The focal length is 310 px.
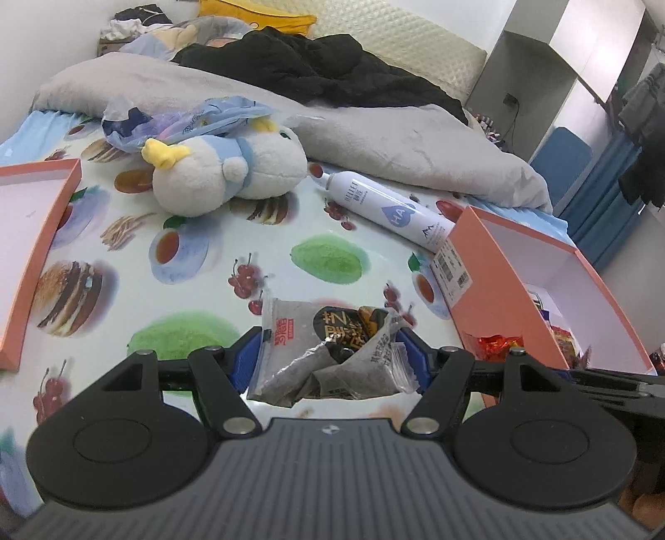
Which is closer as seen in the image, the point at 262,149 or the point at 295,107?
the point at 262,149

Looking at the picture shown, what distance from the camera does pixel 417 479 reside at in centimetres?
4.4

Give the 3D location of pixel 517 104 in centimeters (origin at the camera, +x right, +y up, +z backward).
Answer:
(137.0, 114.9, -179.1)

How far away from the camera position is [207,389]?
7.3 cm

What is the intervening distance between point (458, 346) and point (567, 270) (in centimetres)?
36.8

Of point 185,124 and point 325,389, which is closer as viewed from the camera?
point 325,389

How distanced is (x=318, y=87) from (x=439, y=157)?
31.0 centimetres

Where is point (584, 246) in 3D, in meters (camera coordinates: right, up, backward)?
(2.028, 0.106, -1.881)

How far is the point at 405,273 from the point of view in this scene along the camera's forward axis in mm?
438

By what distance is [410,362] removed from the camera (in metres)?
0.12

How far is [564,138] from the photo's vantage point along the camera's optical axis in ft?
4.76

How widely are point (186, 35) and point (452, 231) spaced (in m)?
1.28

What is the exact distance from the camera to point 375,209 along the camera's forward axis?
0.47 meters

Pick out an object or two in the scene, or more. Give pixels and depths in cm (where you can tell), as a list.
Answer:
- plush duck (224, 170): 32.8 cm
- white spray can (386, 207): 46.9 cm
- grey blanket (373, 137): 59.3 cm
- pink box lid (38, 232)

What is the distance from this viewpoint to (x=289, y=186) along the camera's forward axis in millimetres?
413

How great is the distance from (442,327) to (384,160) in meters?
0.35

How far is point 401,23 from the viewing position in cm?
145.0

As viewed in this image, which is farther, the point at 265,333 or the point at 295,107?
the point at 295,107
